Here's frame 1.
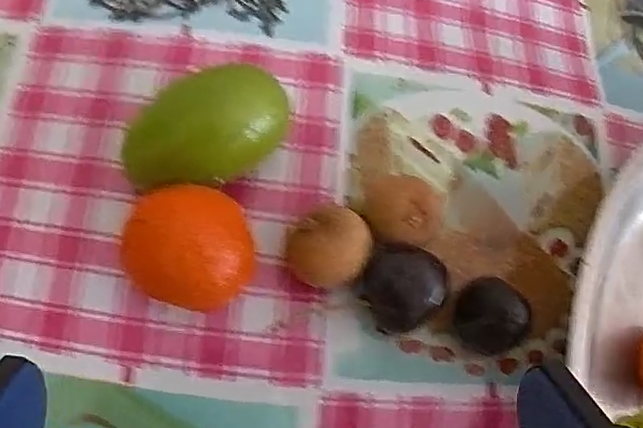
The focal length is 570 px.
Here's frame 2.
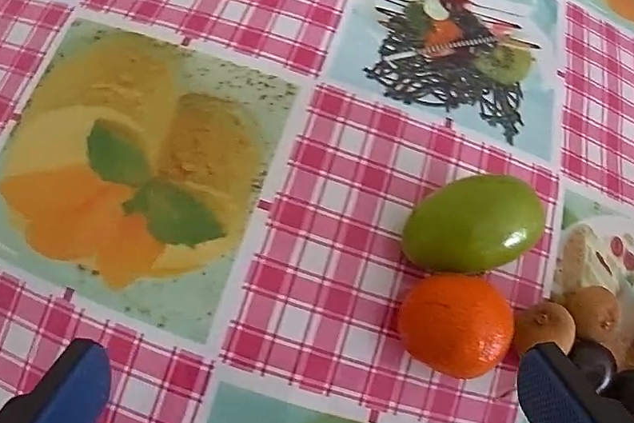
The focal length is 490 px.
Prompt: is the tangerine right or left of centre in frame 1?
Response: Left

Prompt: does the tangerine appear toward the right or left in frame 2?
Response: Right

